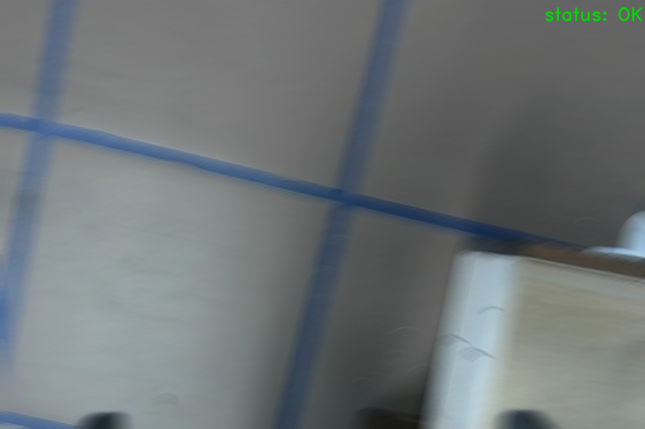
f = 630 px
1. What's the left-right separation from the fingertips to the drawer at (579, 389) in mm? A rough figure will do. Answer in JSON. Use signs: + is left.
{"left_mm": -179}
